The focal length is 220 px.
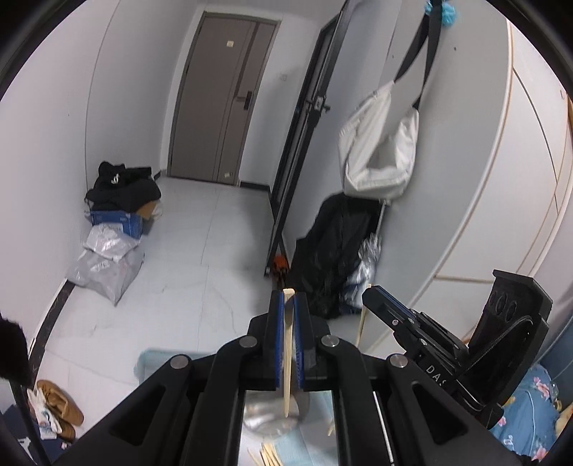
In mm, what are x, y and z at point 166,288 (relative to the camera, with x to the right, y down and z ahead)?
(-625, 229, 1022)

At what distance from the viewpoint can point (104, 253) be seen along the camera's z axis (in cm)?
86.3

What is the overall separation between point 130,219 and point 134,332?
2.104ft

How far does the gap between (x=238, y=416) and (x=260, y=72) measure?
2.521 meters

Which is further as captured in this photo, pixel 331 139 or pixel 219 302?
pixel 219 302

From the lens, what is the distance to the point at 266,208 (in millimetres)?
2169

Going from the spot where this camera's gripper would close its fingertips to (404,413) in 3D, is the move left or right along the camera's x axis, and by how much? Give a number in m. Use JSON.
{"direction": "right", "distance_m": 0.035}

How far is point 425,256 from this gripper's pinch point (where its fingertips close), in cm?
42.1

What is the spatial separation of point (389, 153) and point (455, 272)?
1.076 ft

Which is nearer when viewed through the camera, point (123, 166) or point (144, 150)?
point (123, 166)

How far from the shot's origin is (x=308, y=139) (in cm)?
88.5

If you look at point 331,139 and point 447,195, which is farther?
point 331,139

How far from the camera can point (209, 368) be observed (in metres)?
0.071

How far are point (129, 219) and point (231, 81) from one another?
1.752 meters

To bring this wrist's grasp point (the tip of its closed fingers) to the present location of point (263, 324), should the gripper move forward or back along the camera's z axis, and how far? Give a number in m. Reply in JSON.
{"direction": "back", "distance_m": 0.034}

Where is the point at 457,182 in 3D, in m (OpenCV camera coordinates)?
(0.350, -0.126, 0.337)

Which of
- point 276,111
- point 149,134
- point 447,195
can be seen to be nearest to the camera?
point 447,195

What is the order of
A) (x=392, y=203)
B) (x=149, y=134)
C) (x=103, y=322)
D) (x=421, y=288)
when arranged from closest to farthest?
1. (x=421, y=288)
2. (x=392, y=203)
3. (x=103, y=322)
4. (x=149, y=134)

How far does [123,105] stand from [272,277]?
1.562 m

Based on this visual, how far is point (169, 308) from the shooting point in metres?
0.929

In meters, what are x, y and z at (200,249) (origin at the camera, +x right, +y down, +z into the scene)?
(-0.560, 0.032, 1.365)

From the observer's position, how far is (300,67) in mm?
1773

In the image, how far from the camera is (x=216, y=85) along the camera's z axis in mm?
1773

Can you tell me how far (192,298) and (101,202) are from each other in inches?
28.62

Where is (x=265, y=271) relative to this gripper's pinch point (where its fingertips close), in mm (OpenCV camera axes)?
(-122, 126, 1165)

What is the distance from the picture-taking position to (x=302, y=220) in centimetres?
121.9

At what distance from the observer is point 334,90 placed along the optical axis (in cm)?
87.5
